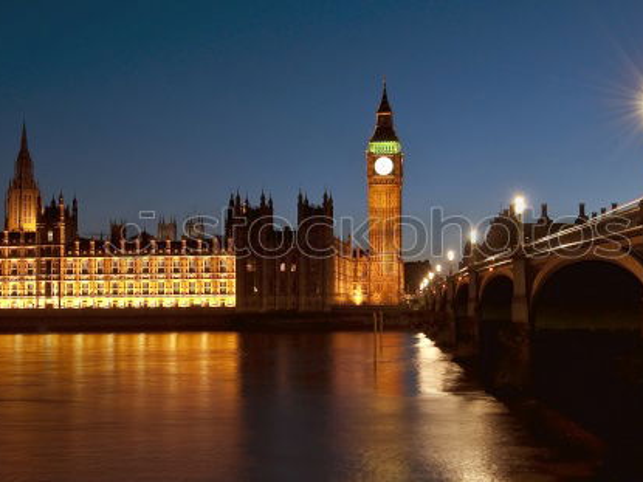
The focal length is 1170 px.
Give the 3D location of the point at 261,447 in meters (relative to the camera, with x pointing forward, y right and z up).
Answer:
(28.30, -1.45, -4.97)

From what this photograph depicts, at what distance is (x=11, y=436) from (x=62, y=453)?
12.4 feet

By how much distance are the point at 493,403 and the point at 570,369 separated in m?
17.3

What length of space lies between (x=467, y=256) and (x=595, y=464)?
46.4 metres

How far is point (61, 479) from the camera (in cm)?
2342

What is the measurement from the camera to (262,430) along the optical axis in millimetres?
31680

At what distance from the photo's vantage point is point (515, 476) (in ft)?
75.2

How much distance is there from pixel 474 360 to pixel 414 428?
27.6m

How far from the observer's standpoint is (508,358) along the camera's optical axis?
4264 cm

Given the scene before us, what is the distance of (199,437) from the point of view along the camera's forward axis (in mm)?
30115

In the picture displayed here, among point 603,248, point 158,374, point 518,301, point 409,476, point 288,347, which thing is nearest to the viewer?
point 409,476

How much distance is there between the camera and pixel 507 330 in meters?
43.0

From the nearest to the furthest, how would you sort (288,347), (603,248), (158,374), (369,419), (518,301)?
(603,248), (369,419), (518,301), (158,374), (288,347)

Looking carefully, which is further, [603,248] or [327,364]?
[327,364]

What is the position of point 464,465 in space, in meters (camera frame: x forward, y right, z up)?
(24.63, 3.02, -4.75)

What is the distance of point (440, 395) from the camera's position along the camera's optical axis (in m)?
40.1

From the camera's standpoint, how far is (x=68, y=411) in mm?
36742

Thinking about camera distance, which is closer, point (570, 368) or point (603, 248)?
point (603, 248)

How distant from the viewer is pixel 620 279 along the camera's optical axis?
139 feet

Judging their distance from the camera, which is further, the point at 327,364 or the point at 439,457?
the point at 327,364

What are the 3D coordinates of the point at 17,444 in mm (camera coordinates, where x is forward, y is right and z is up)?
(28859, -7393, -4950)

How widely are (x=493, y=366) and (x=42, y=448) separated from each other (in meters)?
30.7

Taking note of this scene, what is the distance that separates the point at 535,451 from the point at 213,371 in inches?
1208
